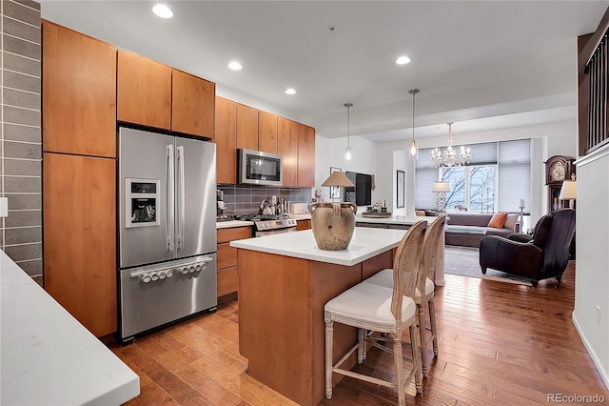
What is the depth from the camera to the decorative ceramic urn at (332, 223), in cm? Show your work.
Edges: (332, 202), (332, 250)
Real size across the view ≈ 27.9 cm
Size in pixels = 250 − 202 = 48 px
Focal length ≈ 300 px
Depth = focal length × real size / size in pixels = 300 × 27.9 / 48 = 174.4 cm
